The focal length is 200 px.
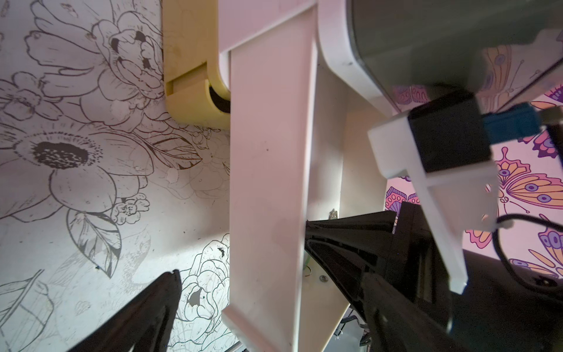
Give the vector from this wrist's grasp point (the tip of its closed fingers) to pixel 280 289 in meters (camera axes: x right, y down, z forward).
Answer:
(0.004, 0.007, 0.009)

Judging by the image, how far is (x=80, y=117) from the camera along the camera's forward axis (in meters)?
0.123

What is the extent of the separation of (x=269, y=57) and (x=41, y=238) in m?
0.159

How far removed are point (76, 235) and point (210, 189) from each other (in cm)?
9.7

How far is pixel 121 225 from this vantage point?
142mm

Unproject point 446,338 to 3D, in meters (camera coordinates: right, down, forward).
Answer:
(0.054, 0.048, 0.061)

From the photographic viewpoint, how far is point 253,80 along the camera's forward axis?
0.100 m

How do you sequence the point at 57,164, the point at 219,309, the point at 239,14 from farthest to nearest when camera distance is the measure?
the point at 219,309 > the point at 57,164 > the point at 239,14

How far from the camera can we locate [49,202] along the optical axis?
4.54 inches

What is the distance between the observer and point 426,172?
84 mm

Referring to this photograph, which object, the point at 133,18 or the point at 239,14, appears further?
the point at 133,18

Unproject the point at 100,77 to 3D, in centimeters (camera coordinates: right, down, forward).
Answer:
(-11.3, -5.9, 12.9)

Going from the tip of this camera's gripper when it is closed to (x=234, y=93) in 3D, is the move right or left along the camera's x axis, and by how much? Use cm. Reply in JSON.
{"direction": "left", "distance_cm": 2.2}

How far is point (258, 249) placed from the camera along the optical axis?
0.361 ft

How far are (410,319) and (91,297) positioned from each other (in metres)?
0.184

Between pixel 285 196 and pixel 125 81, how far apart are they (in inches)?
5.47

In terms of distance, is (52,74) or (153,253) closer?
(52,74)

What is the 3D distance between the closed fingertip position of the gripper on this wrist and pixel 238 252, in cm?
3.4

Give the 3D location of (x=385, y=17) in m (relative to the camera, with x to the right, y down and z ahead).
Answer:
(0.035, -0.045, 0.061)

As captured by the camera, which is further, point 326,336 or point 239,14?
point 326,336

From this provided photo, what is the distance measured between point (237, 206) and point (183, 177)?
83 millimetres

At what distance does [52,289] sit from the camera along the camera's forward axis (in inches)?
4.65

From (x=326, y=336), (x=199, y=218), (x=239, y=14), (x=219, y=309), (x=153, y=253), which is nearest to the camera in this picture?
(x=239, y=14)

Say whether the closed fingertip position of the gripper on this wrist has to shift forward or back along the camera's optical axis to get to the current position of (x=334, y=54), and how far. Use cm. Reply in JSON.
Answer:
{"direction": "back", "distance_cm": 2.2}

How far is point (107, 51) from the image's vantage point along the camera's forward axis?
0.431 feet

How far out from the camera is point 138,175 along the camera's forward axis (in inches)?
5.86
